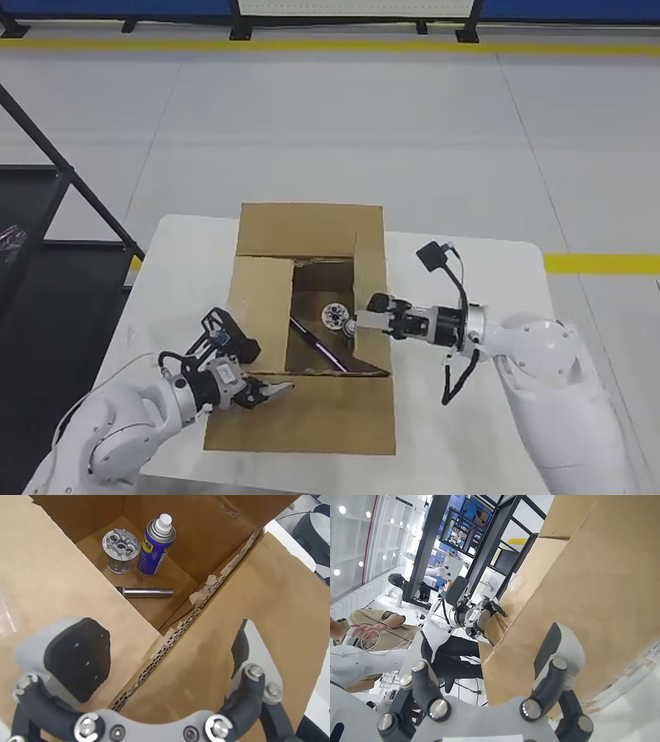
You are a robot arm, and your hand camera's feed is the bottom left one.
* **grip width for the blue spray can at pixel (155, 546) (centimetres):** 4
